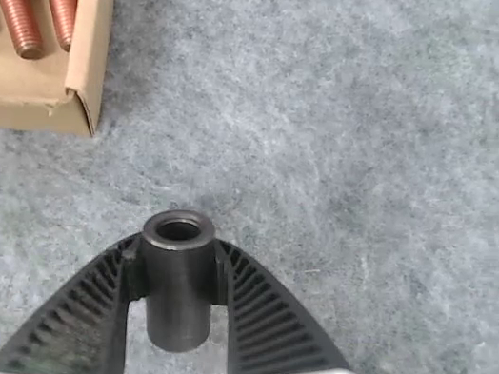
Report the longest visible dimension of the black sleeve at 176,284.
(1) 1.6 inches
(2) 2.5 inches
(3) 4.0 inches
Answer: 1
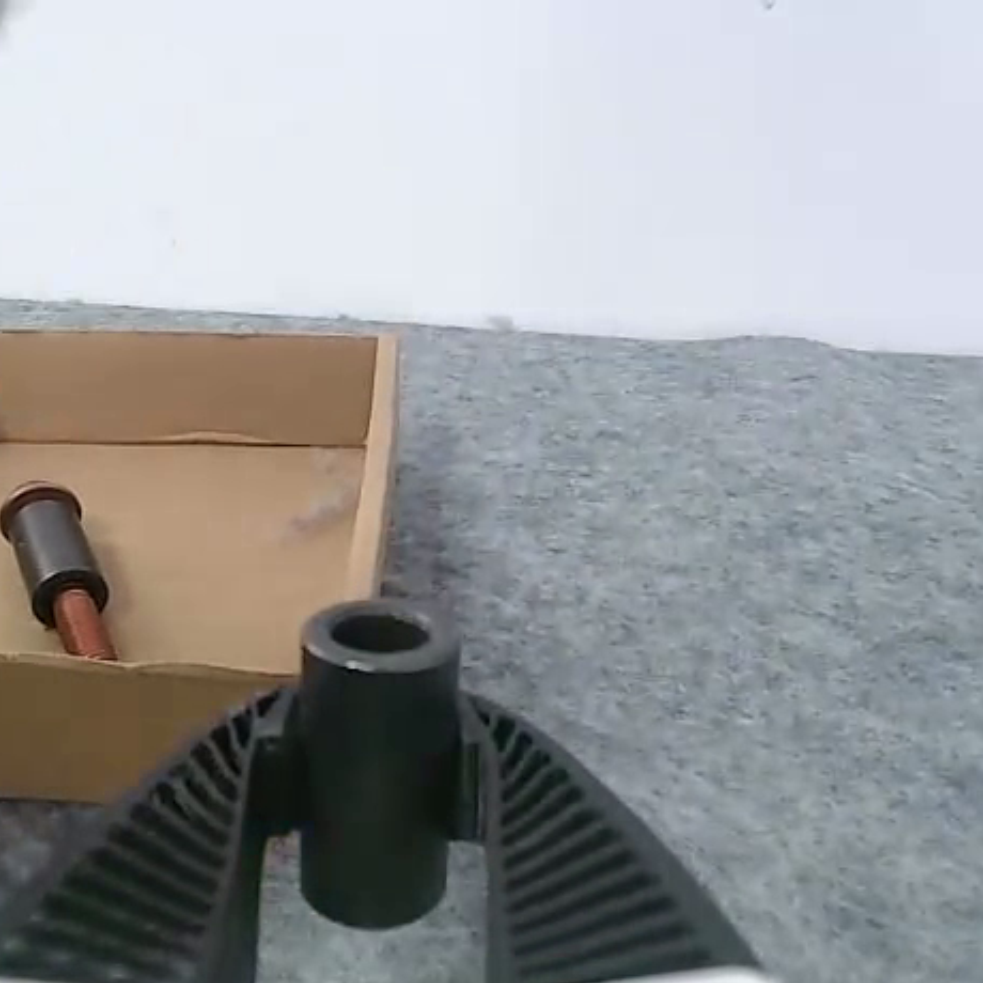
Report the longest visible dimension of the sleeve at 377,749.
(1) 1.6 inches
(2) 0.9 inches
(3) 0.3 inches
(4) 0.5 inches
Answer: 1
